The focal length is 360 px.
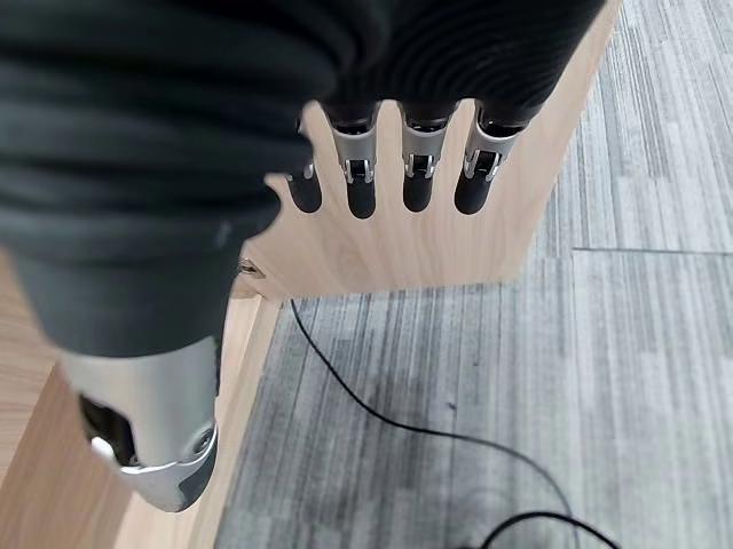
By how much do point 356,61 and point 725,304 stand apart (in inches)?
28.85

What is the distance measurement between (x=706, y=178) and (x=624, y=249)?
0.677 ft

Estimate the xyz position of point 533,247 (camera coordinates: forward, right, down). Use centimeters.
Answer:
(62.0, 31.7, -7.6)

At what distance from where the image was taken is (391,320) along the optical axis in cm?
61.4

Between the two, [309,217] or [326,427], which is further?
[326,427]

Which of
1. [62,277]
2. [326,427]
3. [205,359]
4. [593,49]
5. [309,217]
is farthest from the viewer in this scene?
[326,427]

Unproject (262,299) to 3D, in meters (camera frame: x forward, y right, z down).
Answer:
(0.606, -0.144, 0.013)

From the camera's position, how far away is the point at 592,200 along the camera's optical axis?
24.95 inches

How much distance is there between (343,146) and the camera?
0.15 m

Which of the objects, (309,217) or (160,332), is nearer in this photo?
(160,332)

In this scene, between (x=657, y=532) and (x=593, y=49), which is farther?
(x=657, y=532)

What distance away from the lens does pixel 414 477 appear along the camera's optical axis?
518mm

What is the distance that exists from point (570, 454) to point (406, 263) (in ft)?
1.14

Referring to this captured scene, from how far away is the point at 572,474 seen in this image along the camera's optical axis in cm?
48.7

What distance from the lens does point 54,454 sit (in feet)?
1.79

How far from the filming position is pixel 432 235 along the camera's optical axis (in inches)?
17.61

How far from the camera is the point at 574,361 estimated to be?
54.0 cm

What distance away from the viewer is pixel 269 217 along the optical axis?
66 mm

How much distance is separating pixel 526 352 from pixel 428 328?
0.491 ft

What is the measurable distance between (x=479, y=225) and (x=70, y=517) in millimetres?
686

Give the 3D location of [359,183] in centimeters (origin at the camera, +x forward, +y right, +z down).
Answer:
(17.4, 0.5, -5.2)

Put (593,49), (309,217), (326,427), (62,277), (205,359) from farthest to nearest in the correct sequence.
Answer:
(326,427)
(309,217)
(593,49)
(205,359)
(62,277)

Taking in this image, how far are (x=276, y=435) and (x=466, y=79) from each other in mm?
587
